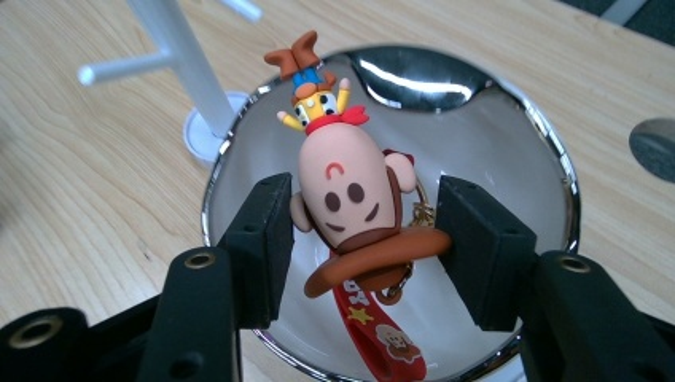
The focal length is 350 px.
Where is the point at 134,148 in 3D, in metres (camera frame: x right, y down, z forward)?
(-0.149, -0.031, 0.253)

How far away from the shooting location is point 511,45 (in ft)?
0.864

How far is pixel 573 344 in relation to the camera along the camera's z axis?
5.4cm

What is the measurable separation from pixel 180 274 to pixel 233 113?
0.181 m

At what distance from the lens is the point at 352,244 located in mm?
93

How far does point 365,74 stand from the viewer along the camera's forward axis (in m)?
0.116

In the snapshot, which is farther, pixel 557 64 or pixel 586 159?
pixel 557 64

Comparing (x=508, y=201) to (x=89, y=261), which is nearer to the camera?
(x=508, y=201)

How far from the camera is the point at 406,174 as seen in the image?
10.1 cm

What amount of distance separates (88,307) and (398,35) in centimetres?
28.8

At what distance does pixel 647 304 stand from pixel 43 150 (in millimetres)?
404

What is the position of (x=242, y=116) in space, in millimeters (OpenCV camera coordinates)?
(-37, -29, 136)

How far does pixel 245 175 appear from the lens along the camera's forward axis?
0.149 metres

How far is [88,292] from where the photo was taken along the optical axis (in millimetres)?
211

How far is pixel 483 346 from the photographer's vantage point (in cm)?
11.4

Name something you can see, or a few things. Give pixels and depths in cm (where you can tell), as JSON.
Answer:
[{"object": "cowboy figure keychain", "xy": [351, 198], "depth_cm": 9.2}, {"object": "round metal bowl", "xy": [511, 134], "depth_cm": 12.2}, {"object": "red strap", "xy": [374, 335]}]

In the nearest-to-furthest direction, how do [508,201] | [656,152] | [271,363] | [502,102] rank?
[502,102], [508,201], [271,363], [656,152]

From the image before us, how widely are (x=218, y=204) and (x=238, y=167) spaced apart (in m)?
0.018
